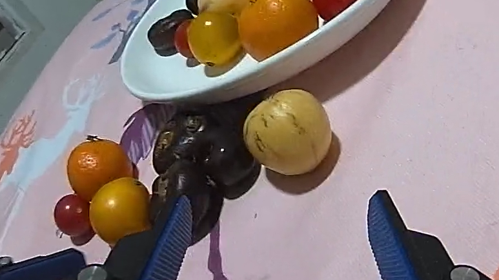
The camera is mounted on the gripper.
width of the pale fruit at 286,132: 1.4 in
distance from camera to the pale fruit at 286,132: 6.4 in
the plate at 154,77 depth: 11.7 in
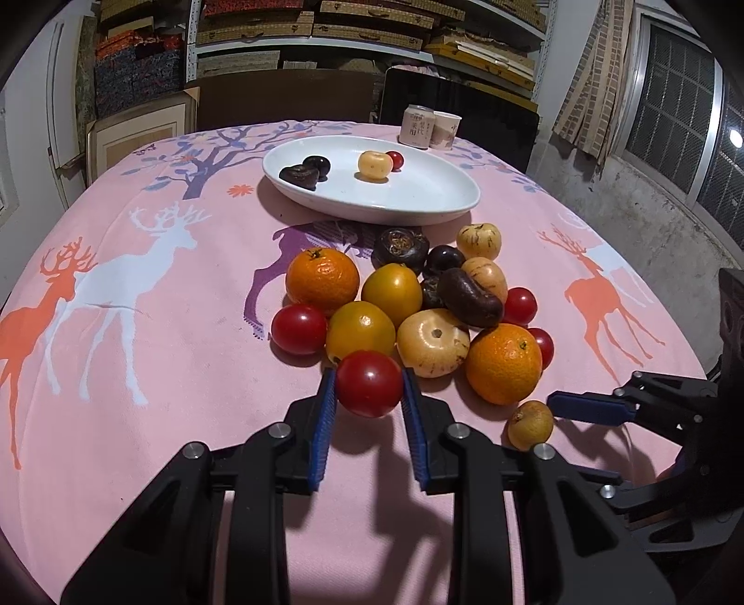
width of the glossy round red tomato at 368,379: 1.0 in
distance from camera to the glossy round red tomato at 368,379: 4.2 in
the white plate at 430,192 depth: 13.3 in
